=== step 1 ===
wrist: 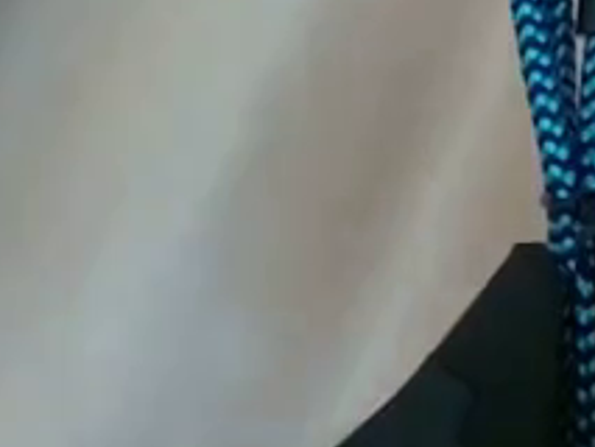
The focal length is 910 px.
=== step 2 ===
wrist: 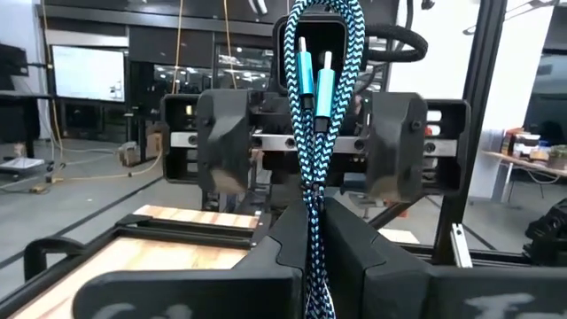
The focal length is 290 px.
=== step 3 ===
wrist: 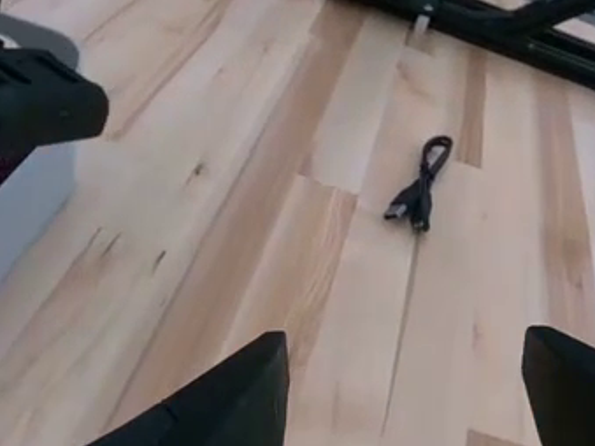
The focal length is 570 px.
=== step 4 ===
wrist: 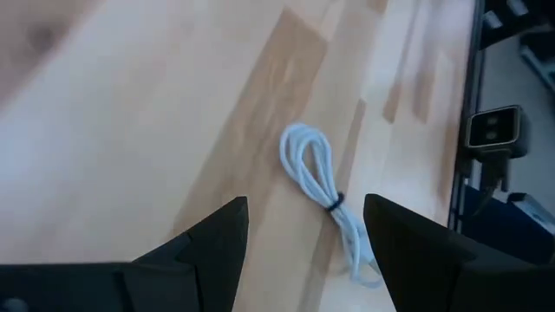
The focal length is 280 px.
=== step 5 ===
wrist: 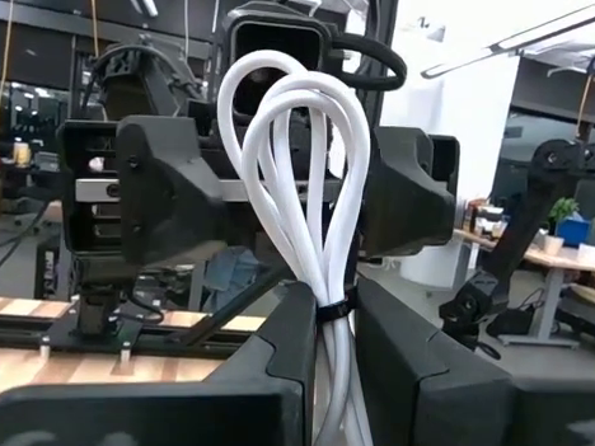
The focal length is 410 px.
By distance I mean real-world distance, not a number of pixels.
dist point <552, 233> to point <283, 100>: 4.090 m.
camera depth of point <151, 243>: 0.159 m.
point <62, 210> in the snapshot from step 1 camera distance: 0.195 m.
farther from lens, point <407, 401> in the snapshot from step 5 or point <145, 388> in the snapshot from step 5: Point <407, 401> in the snapshot from step 5.
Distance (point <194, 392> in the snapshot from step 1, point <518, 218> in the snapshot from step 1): 0.070 m.
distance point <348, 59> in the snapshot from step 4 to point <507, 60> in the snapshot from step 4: 3.354 m.
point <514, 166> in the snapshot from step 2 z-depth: 3.729 m.
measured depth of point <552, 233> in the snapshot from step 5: 3.544 m.
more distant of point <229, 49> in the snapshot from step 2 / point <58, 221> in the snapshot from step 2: Point <229, 49> in the snapshot from step 2.
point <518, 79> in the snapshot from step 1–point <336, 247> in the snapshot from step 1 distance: 0.053 m.
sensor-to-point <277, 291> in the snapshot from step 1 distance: 0.184 m.
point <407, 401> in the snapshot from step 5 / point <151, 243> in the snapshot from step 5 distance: 0.122 m.
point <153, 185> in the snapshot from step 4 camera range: 0.144 m.
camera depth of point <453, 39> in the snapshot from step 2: 4.081 m.
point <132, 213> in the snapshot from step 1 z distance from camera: 0.193 m.
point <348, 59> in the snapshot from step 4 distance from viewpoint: 0.237 m.
